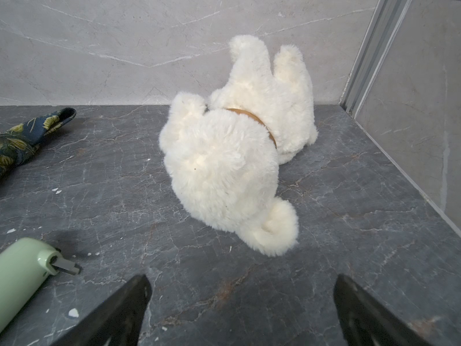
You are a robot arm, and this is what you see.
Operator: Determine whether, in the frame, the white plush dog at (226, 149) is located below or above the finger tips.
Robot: In the frame, the white plush dog at (226, 149) is above the finger tips.
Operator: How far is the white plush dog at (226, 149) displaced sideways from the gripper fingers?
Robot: To line the gripper up with the white plush dog at (226, 149), it needs to move 1.5 centimetres to the left.
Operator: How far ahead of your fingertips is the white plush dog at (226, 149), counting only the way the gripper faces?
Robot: Measured along the approach axis, the fingertips are short of the white plush dog at (226, 149) by 8.2 centimetres.
